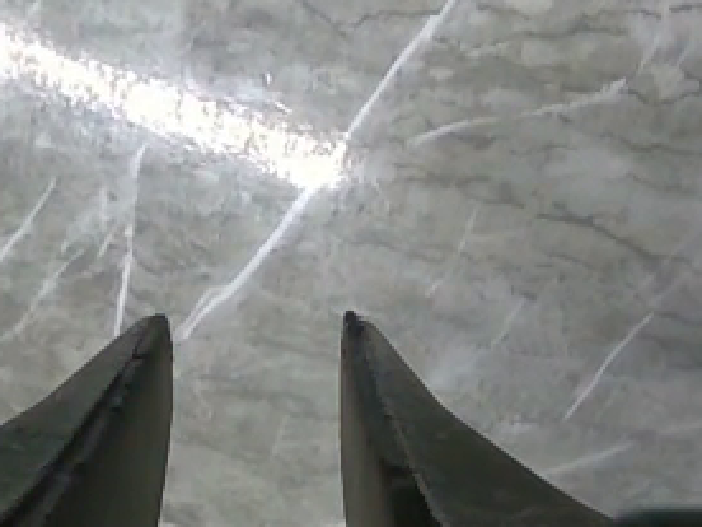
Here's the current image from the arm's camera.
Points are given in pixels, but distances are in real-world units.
distance from the point at (82, 281) to the point at (624, 472) is roughly 0.138 metres
Seen from the camera, the point at (624, 472) lies at a depth of 0.232 metres.
Of the point at (474, 39) and the point at (82, 281), the lower depth value goes to the point at (474, 39).
The point at (161, 210) appears at a camera distance of 0.240 metres.
In this image, the depth of the point at (62, 49) is roughly 0.233 metres.
Looking through the camera, the point at (118, 444) is about 0.109 metres away.
Along the camera's viewing axis, the point at (39, 128) is 0.241 metres out.
Going straight from the point at (161, 210) to the point at (474, 39) covers 0.085 metres.
